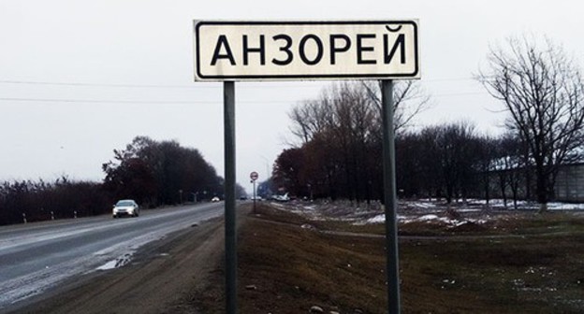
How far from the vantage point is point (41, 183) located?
68.6m

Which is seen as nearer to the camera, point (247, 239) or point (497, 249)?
point (247, 239)

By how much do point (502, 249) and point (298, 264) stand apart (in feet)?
46.3

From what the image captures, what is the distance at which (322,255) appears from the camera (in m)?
21.6

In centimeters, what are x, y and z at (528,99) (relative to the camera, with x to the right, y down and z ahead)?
(1760, -429, 5291)

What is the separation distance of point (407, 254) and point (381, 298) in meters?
14.6

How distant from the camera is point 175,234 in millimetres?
28922

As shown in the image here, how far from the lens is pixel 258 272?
14516 mm

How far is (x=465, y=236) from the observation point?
113 ft

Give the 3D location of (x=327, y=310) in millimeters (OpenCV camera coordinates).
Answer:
(576, 2526, 11656)

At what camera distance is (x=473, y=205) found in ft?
259

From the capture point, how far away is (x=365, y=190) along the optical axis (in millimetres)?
76875

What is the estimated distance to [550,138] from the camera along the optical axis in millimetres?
52938

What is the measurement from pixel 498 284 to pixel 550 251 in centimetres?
657

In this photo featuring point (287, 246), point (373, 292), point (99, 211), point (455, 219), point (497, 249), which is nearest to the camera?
point (373, 292)

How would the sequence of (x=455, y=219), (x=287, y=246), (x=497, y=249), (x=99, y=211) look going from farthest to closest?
(x=99, y=211) > (x=455, y=219) > (x=497, y=249) > (x=287, y=246)

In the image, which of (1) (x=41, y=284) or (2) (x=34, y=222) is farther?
(2) (x=34, y=222)

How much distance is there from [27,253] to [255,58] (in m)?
19.8

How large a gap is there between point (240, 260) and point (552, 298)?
826cm

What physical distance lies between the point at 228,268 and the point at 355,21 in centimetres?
156

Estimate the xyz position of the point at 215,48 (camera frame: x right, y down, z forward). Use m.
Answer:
(-0.42, -0.60, 3.90)

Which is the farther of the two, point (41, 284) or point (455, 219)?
point (455, 219)

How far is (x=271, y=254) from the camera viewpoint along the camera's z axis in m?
18.1
